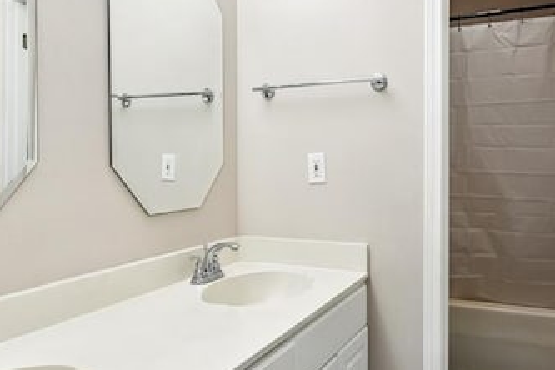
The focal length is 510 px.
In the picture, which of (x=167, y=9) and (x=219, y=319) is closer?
(x=219, y=319)

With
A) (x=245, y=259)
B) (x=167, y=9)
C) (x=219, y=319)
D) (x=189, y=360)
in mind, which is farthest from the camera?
(x=245, y=259)

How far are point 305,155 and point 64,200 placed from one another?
2.98 ft

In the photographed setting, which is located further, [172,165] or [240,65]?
[240,65]

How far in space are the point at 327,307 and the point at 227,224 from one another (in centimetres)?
67

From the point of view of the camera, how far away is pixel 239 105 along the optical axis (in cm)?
206

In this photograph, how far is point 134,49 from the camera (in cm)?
156

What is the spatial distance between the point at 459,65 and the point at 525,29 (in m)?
0.38

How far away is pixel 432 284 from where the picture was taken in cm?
173

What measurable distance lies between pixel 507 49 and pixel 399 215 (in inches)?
57.0

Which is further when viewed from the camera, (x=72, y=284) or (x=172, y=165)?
(x=172, y=165)

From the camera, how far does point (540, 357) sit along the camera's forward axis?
2.47m

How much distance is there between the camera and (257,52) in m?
2.02

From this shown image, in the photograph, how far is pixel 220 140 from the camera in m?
1.97

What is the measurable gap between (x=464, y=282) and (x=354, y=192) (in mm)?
1319

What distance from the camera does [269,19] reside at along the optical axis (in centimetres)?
198

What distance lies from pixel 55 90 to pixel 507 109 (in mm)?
2267

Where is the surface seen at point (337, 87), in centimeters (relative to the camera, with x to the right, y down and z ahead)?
(22, -36, 186)

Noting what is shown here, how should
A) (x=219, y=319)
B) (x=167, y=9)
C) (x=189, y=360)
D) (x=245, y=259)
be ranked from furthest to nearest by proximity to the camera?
(x=245, y=259), (x=167, y=9), (x=219, y=319), (x=189, y=360)

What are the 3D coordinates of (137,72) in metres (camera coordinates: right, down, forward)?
(-0.44, -0.36, 1.58)

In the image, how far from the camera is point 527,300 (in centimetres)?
266

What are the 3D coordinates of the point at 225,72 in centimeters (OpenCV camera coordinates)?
(-20, -45, 199)

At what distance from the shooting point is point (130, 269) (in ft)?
5.00
